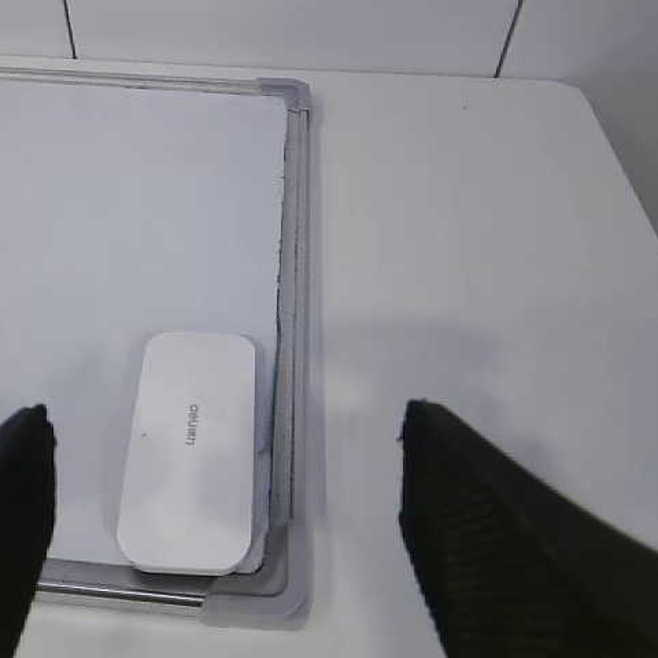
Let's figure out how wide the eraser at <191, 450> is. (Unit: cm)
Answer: 6.4cm
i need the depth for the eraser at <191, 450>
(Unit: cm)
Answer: 34.9cm
